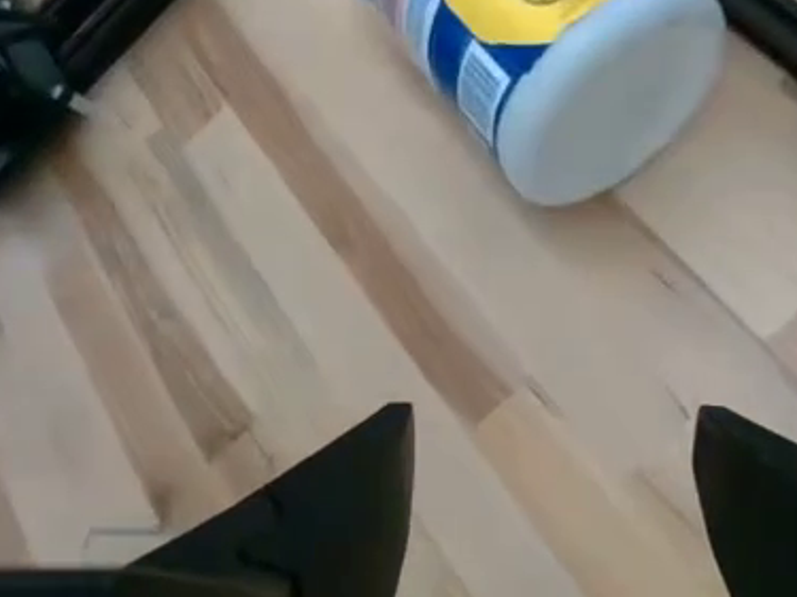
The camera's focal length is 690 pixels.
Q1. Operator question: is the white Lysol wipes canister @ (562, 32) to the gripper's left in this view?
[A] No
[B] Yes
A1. [A] No

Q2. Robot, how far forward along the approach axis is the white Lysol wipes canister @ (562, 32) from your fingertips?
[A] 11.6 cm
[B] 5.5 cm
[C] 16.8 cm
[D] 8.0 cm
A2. [C] 16.8 cm

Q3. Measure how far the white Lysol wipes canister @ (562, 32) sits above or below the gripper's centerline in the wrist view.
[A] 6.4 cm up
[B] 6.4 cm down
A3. [A] 6.4 cm up

